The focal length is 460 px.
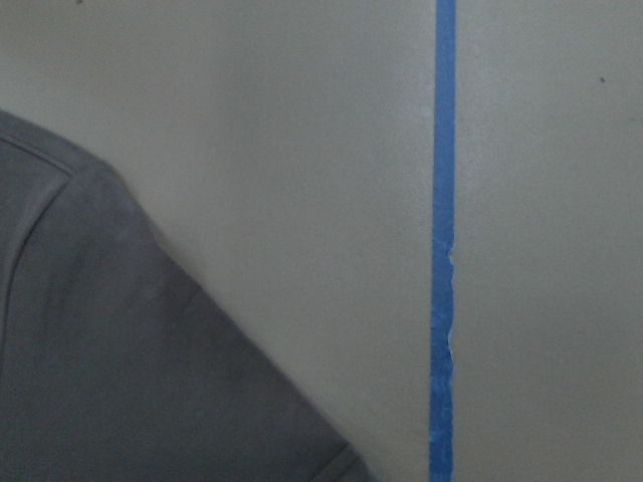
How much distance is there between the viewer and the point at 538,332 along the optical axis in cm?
20.6

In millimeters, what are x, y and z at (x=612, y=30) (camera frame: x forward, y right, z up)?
(237, 148, 107)

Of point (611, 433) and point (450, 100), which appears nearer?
point (611, 433)

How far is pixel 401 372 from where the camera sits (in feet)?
0.686

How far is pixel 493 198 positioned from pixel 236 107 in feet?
0.464

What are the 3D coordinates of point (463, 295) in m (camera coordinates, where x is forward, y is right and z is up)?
(0.214, 0.065, -0.026)

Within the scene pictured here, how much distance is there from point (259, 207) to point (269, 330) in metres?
0.062

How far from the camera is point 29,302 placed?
0.237m

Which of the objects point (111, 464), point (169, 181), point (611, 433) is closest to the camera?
point (611, 433)

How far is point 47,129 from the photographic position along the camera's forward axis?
0.865ft

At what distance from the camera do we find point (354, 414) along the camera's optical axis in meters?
0.207

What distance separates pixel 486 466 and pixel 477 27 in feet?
0.704

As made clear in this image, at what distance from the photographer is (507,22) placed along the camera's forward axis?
245 millimetres

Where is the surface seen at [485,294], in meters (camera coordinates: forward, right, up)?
(0.213, 0.075, -0.025)

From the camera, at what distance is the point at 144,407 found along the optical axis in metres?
0.218

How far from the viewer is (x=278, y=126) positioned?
246 mm

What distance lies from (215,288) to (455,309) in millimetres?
115

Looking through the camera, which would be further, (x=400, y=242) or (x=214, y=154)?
(x=214, y=154)

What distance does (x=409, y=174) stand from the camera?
23.1 centimetres

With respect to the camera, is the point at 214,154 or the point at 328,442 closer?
the point at 328,442

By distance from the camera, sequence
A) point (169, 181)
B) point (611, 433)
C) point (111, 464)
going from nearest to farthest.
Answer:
1. point (611, 433)
2. point (111, 464)
3. point (169, 181)

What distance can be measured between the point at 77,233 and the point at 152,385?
89mm

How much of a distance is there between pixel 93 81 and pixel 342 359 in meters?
0.209
